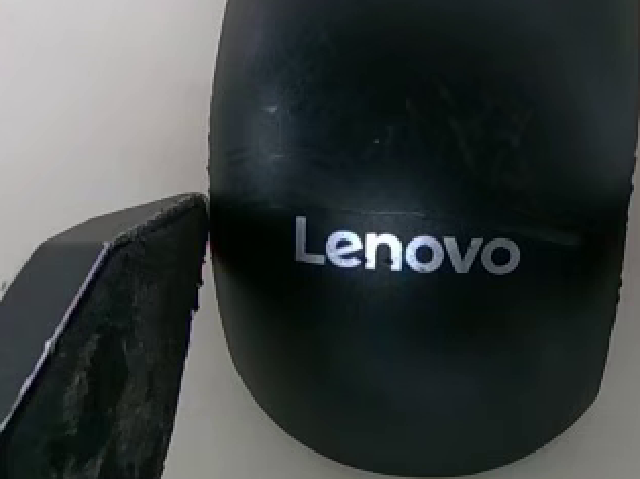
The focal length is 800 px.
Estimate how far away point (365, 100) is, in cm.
9.4
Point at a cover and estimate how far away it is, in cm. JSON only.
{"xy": [427, 104], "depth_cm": 9.2}
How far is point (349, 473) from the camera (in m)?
0.102
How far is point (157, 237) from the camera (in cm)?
8.7
